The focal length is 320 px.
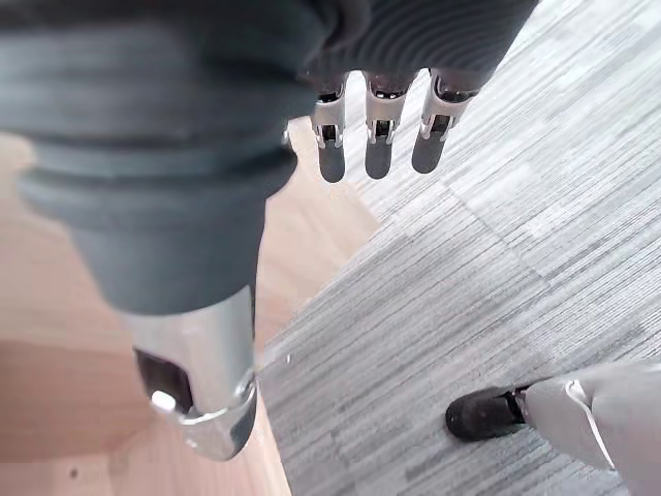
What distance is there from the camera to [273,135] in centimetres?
6.2

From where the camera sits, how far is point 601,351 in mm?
551

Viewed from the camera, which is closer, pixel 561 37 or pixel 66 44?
pixel 66 44

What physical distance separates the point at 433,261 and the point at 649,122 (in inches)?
20.15

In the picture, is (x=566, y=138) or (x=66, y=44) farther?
(x=566, y=138)

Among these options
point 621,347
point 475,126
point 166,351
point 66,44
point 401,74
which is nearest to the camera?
point 66,44

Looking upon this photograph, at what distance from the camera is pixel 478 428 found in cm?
53.4

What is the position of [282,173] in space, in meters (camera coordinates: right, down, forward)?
(-0.007, -0.019, 0.068)

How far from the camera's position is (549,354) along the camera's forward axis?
0.575 meters

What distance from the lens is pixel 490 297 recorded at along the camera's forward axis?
25.28 inches

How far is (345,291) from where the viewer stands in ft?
2.492

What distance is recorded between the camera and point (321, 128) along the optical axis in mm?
168

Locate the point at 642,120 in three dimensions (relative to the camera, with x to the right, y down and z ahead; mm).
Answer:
(672, -294, 657)

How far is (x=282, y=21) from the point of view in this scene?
0.050 meters

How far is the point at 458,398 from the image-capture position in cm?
59.0

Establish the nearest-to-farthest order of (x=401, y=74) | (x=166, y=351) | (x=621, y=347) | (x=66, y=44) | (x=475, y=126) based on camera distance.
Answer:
(x=66, y=44)
(x=166, y=351)
(x=401, y=74)
(x=621, y=347)
(x=475, y=126)

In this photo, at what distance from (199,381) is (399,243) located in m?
0.706

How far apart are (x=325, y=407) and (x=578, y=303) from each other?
51.6 cm

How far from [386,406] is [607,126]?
739 mm

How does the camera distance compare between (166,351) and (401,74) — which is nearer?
(166,351)

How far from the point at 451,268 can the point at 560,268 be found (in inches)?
7.40

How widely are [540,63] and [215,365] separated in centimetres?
103.8

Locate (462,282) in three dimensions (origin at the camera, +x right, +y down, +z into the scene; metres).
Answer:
(0.302, 0.039, 0.670)
